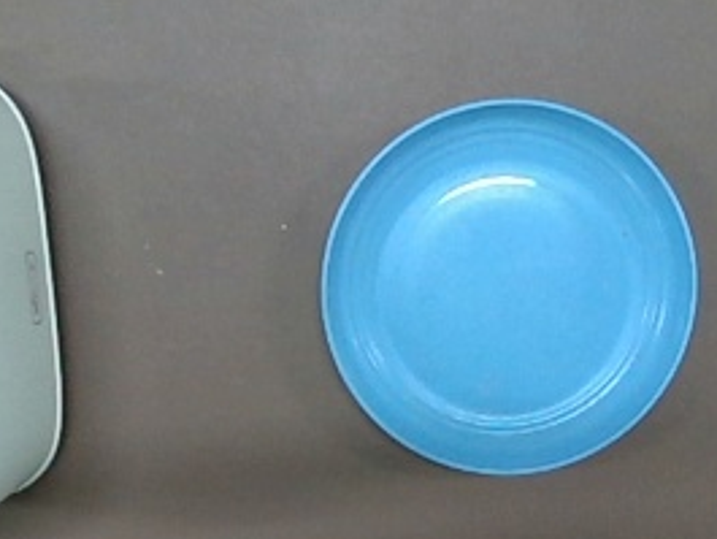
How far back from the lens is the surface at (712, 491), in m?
That's 0.583 meters.
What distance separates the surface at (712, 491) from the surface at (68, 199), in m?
Best guess: 0.394 meters.
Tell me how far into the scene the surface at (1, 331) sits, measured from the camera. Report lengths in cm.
Looks like 49.1 centimeters.
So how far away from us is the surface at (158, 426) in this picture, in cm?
It's 58.6 centimeters away.
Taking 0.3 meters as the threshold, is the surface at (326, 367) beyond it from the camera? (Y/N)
Y.
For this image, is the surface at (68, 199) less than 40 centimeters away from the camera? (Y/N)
N.
